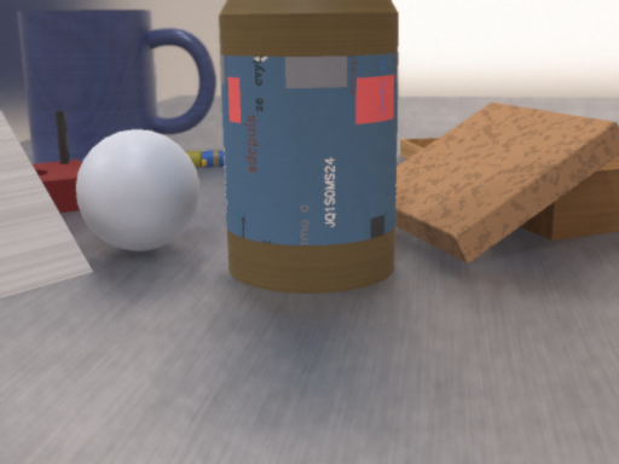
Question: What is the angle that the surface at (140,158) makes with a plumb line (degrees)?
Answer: 41

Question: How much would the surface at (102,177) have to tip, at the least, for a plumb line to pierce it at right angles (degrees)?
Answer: 65

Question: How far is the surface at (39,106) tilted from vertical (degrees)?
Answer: 0

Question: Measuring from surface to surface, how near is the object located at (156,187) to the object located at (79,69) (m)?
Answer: 0.15

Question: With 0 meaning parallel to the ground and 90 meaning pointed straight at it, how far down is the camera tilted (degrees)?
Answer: 15

